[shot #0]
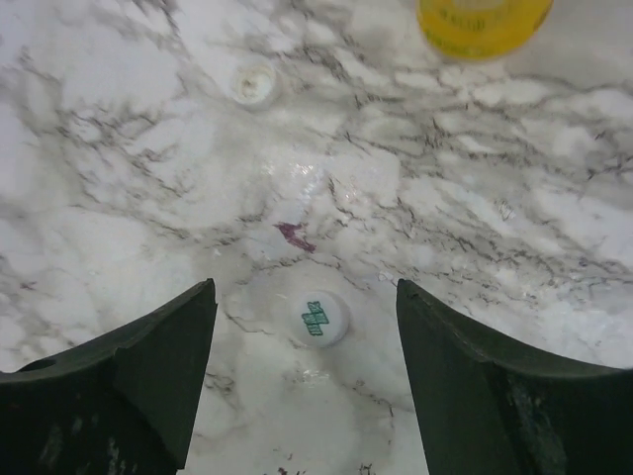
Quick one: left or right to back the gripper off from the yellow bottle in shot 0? Left
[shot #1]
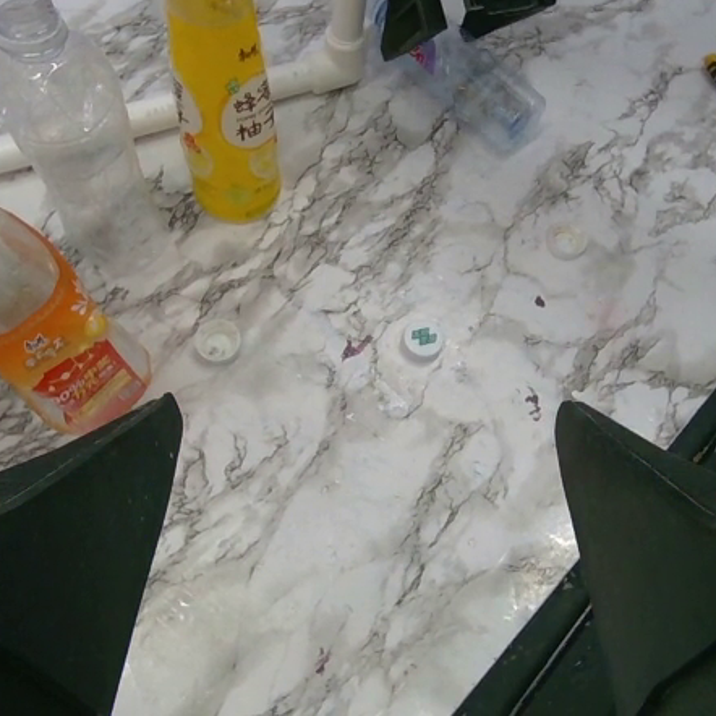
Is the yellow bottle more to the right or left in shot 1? Left
